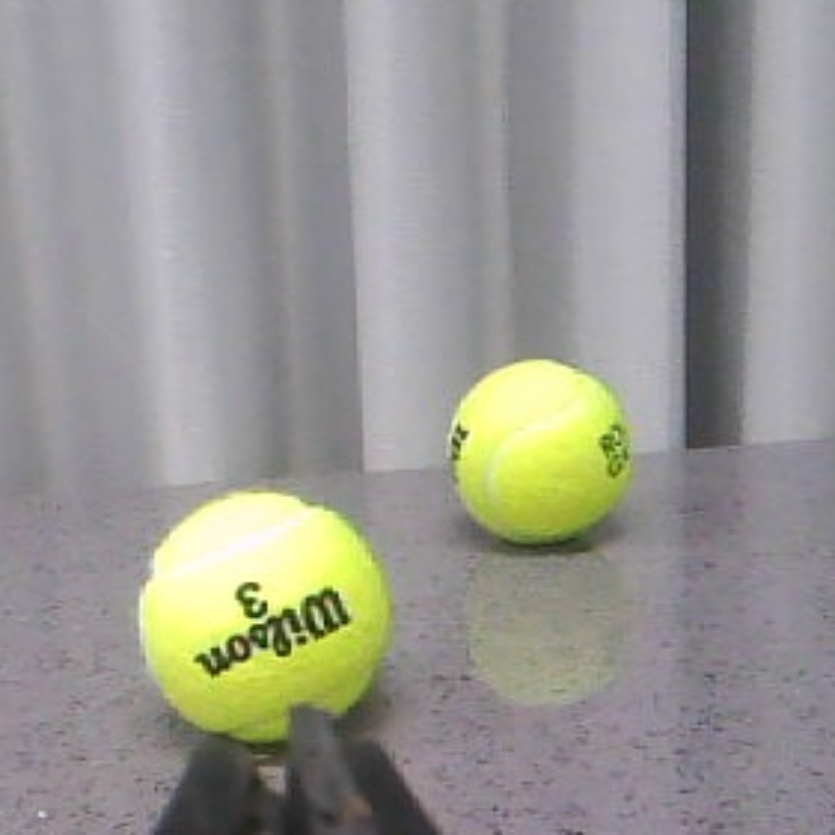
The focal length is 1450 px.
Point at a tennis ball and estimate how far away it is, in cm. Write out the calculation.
Pixel: (262, 616)
Edge pixels: (150, 667), (378, 559)
Apparent size = √((378 − 150)² + (667 − 559)²) = 252 px
Physical size ≈ 6.8 cm
Distance from the camera = focal length × physical size ÷ apparent size = 1450 × 6.8 ÷ 252 = 39.1 cm
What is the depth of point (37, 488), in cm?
69.7
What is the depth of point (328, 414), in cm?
68.6
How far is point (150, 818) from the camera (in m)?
0.365
